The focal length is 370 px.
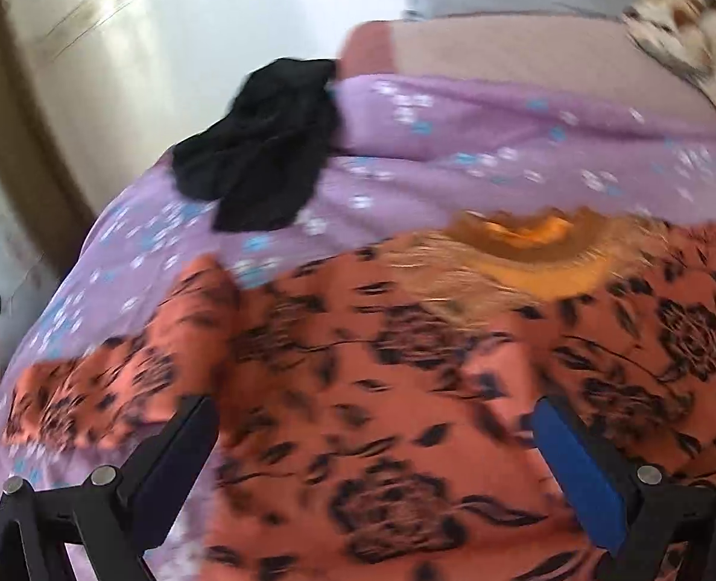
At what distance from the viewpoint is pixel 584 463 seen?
70mm

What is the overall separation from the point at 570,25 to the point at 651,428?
57.1 cm

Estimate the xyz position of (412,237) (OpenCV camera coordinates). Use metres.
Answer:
(0.049, -0.047, 0.328)

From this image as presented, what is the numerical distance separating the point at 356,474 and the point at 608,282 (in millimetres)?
223

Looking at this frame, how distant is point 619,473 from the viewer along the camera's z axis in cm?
6.0

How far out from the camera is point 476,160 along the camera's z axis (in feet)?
1.366

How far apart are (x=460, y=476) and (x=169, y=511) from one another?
0.148m

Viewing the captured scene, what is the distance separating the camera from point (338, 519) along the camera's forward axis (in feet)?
0.546

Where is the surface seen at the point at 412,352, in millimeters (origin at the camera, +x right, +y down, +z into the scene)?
(36, 40, 237)

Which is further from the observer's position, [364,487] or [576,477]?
[364,487]

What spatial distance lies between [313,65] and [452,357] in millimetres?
497

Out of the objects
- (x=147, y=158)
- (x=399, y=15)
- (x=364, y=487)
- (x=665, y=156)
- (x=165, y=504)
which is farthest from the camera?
(x=147, y=158)

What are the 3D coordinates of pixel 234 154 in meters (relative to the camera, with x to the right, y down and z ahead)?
(-0.160, -0.174, 0.435)

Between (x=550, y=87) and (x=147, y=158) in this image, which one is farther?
(x=147, y=158)

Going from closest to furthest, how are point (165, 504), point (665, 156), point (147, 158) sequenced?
point (165, 504) → point (665, 156) → point (147, 158)

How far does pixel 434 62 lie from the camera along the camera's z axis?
0.428 metres

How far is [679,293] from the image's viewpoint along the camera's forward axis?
20.5 cm

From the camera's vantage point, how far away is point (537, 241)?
28.5 cm

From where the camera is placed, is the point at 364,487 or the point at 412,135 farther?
the point at 412,135

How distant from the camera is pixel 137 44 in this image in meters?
0.639

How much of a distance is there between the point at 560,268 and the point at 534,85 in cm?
30.4

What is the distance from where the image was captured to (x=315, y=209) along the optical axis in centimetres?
41.3

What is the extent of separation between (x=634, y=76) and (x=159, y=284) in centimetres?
70.9
